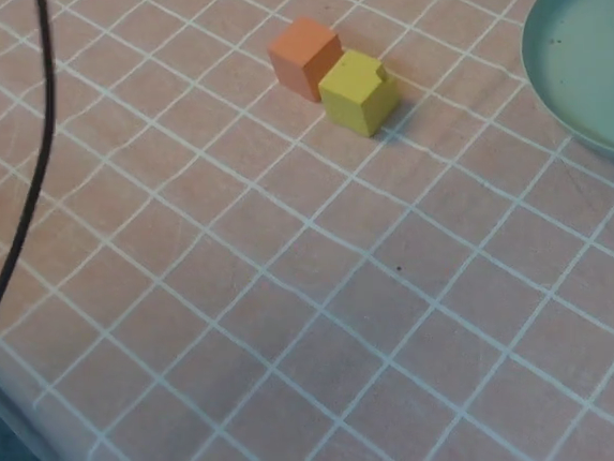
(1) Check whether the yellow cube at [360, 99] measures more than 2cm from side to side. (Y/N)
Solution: Y.
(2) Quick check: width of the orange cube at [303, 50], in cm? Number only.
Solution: 4.2
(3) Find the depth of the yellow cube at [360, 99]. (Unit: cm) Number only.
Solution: 59.7
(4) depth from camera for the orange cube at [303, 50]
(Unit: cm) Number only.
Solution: 63.0
